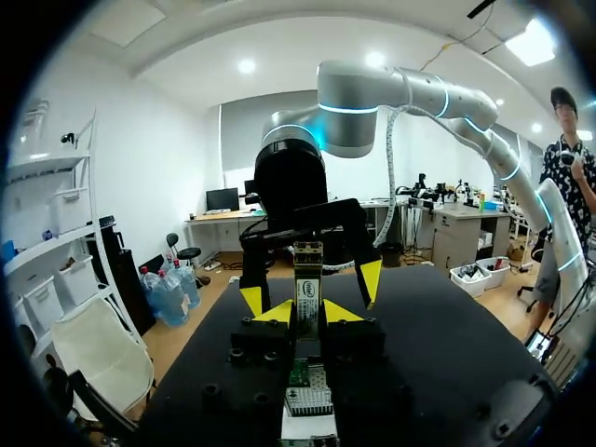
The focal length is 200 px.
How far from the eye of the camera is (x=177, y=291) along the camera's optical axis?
133.7 centimetres

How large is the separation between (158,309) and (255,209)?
1.925 metres

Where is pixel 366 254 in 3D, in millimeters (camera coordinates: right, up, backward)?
(52, -24, -166)

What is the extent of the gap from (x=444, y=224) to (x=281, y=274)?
188.5 cm

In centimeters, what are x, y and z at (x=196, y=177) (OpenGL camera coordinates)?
(-171.5, 77.9, -261.3)

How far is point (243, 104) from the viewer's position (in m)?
2.620

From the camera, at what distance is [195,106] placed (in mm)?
2321

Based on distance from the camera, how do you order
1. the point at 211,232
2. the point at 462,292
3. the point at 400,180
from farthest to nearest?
the point at 211,232, the point at 400,180, the point at 462,292

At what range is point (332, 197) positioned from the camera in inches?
111.07

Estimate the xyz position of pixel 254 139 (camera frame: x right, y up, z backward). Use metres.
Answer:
(-0.811, 1.374, -2.748)

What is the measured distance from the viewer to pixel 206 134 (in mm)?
2763

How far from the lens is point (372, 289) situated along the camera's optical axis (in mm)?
151

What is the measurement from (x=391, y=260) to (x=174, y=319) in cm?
244.1

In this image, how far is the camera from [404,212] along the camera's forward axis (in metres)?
2.416

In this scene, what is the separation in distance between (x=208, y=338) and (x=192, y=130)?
311.2cm

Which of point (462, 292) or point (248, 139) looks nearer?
point (462, 292)

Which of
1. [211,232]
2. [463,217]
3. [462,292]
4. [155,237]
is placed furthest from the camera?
[211,232]

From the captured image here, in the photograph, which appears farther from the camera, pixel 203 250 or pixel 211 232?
pixel 211 232

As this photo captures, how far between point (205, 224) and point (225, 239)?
1.508 feet

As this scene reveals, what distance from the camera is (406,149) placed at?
2581mm

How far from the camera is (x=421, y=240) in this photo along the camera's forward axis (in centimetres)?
209.5

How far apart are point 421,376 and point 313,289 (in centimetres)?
28.4

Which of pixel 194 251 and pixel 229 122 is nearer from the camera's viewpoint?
pixel 194 251
